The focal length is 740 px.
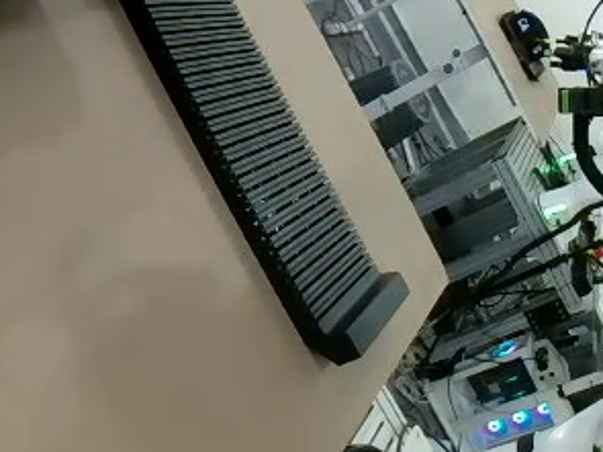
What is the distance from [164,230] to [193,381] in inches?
5.18

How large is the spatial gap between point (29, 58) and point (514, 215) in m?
2.419

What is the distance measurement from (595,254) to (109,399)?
2436mm

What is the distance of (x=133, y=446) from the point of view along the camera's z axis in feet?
1.617

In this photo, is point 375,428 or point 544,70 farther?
point 544,70

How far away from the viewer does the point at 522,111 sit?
2299 millimetres

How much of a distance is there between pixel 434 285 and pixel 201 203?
47.2 centimetres

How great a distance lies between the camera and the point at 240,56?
2.651ft

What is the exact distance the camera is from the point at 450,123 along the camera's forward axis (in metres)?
3.525

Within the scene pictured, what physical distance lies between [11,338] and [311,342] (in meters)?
0.338

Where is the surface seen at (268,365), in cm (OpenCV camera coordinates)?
(-3.0, 12.5, 66.3)

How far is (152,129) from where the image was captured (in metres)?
0.662

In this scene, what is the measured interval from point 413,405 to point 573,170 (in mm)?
1111

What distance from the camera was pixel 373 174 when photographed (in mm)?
1012

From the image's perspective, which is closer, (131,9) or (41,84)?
(41,84)

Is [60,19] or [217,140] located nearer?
[60,19]

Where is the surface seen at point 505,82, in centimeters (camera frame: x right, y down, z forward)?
(65.0, -46.6, 229.4)

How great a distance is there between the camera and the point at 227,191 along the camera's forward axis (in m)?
0.709

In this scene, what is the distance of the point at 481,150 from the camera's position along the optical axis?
291.5 centimetres

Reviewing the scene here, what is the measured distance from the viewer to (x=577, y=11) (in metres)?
3.844

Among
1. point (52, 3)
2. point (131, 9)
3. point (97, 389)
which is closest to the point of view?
point (97, 389)

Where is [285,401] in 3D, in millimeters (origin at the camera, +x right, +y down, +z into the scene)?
(-16, 159, 659)

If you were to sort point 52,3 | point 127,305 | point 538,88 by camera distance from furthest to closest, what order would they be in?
point 538,88
point 52,3
point 127,305
